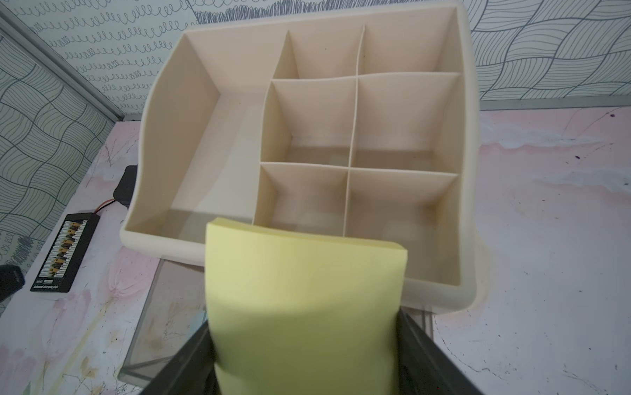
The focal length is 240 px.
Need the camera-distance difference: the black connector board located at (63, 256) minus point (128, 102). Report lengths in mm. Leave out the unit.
-165
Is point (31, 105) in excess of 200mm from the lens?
Yes
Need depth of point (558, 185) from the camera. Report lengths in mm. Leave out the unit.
375
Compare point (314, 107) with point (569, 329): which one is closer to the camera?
point (314, 107)
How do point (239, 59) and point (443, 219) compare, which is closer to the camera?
point (443, 219)
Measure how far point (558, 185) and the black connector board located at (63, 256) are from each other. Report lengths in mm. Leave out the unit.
863
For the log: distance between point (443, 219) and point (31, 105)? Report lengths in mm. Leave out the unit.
782
